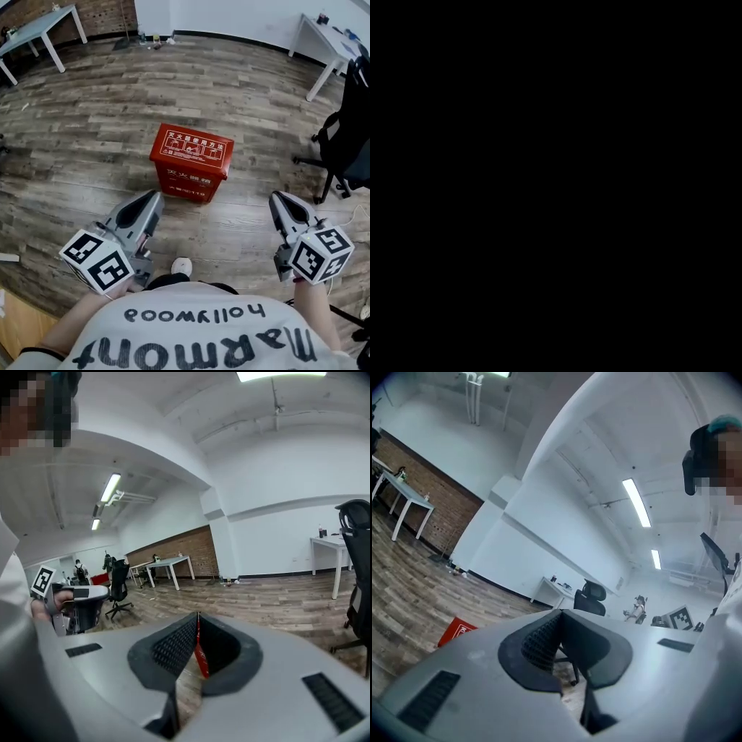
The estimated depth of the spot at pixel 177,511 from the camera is 2.93 meters.
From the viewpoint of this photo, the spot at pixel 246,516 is 1.96 meters away.
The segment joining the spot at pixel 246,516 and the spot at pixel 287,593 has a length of 1.65 meters.
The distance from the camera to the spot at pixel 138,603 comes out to 2.44 meters.
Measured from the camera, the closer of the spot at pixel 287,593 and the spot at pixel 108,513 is the spot at pixel 287,593.
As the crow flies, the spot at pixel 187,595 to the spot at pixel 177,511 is 2.20 meters.
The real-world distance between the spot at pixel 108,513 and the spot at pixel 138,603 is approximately 3.74 meters.
